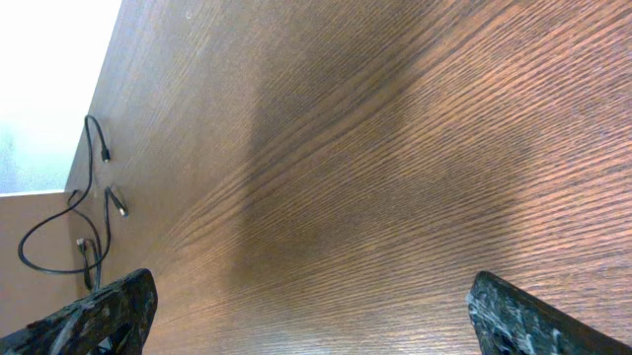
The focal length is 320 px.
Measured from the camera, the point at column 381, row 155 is 18.2 cm away.
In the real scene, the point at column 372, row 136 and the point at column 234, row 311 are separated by 22.0 cm, point to point.
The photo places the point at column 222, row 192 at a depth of 30.7 cm.
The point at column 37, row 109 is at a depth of 64.7 cm.
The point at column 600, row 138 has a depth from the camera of 11.6 cm.
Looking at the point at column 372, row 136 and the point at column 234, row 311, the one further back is the point at column 234, row 311.
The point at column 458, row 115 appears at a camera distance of 15.1 cm.
